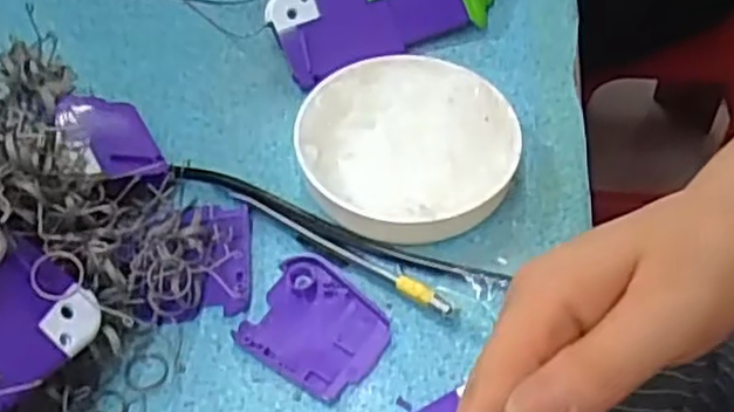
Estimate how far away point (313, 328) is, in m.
0.345
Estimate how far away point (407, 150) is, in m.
0.376
